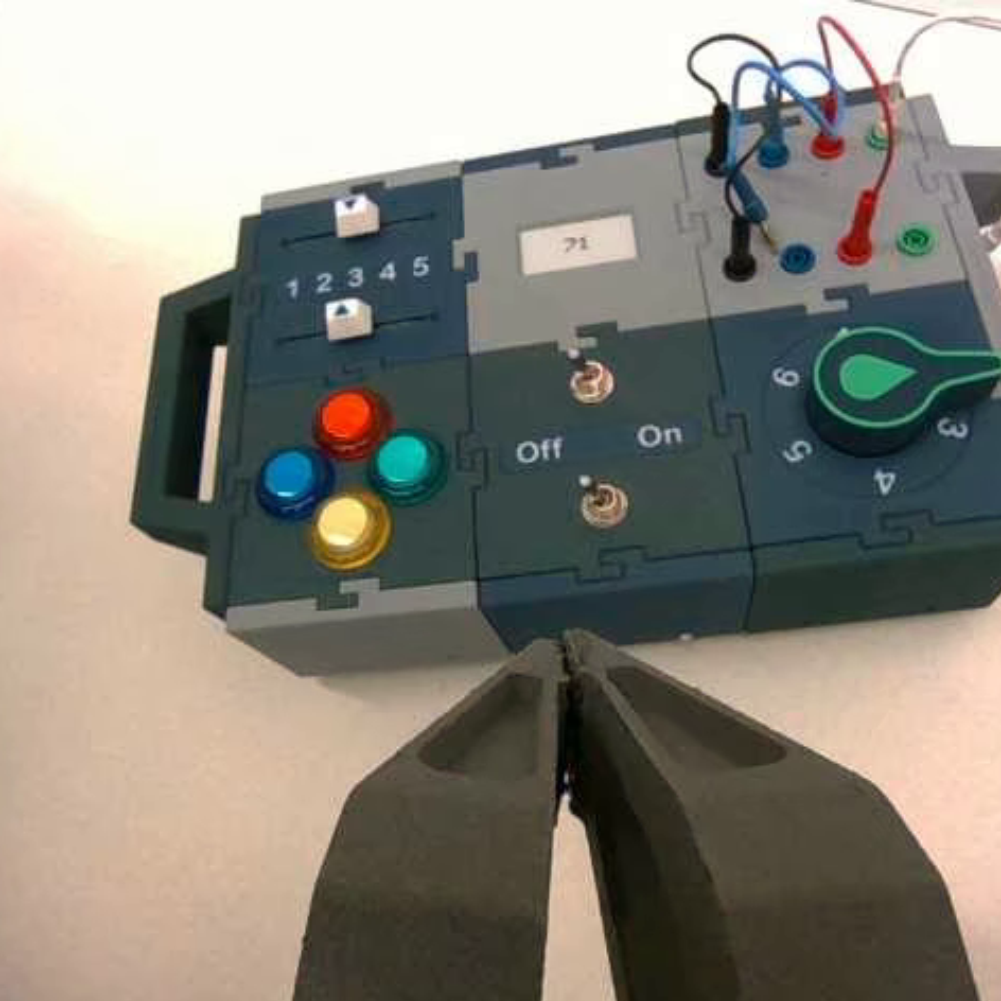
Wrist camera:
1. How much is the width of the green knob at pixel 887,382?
Approximately 5.5cm.
